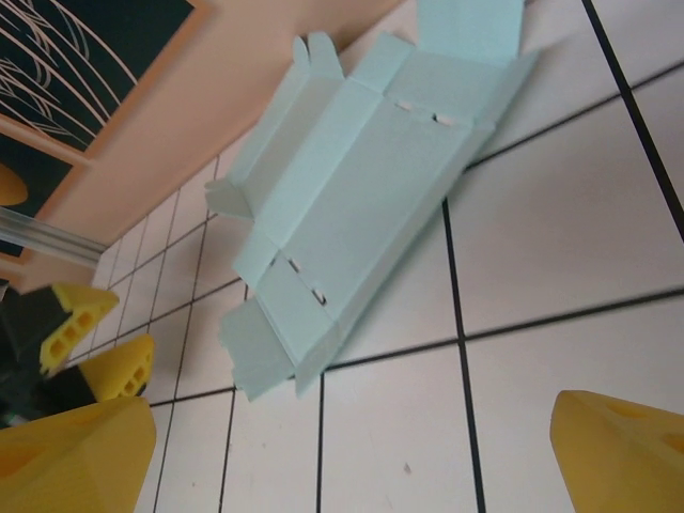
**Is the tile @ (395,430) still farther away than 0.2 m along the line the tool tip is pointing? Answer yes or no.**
No

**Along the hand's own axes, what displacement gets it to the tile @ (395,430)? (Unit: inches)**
Right by 1.0 in, down by 4.1 in, forward by 3.5 in

